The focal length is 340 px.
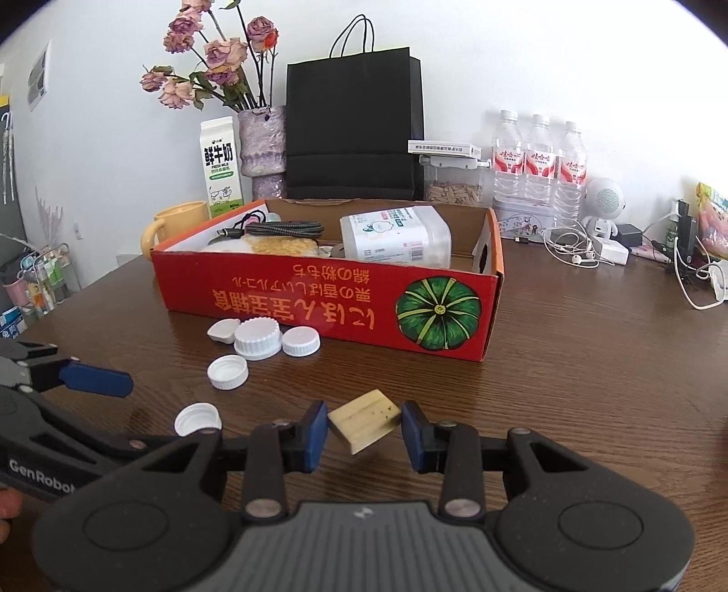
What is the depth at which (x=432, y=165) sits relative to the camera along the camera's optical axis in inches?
19.56

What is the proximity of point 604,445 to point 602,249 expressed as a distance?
400 mm

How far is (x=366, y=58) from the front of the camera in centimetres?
45.1

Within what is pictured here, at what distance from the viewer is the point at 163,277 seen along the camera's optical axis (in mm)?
299

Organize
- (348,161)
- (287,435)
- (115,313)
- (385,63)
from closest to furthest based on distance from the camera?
(287,435) → (115,313) → (385,63) → (348,161)

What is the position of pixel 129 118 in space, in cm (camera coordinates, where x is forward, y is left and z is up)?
(75.8, 78.5, 70.2)

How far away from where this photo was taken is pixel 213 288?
283 millimetres

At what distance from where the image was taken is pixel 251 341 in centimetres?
24.5

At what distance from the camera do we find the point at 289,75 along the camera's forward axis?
0.502m

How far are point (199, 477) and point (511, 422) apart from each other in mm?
181

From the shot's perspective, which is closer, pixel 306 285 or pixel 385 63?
pixel 306 285

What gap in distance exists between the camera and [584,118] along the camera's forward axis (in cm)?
44.8

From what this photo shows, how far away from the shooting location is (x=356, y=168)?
55.8cm

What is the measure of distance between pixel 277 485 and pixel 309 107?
647mm

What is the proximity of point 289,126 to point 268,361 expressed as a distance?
52.0 centimetres

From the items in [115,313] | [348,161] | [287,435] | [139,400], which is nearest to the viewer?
[287,435]

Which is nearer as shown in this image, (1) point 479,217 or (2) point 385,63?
(1) point 479,217

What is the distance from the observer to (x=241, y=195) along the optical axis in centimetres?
62.9

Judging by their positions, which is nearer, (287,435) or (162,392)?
(287,435)

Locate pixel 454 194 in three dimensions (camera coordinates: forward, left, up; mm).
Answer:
(518, -148, 223)

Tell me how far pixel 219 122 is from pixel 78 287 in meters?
1.513

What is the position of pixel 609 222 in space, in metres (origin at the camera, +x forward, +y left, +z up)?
(0.493, -0.459, 0.200)

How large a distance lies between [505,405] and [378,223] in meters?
0.167
